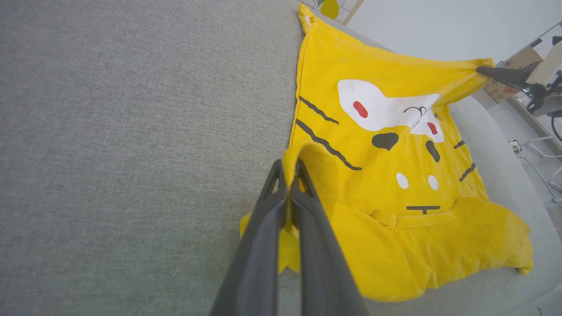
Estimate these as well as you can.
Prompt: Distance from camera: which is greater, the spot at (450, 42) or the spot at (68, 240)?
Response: The spot at (450, 42)

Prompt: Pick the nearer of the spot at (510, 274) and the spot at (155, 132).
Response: The spot at (155, 132)

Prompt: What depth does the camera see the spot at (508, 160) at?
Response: 46.1 cm

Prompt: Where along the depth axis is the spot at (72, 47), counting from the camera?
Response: 15.1 cm

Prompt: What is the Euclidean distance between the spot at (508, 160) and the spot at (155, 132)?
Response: 67.8 cm

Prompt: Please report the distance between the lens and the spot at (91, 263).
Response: 11.2 cm

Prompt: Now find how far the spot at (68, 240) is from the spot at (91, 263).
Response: 1.8 cm

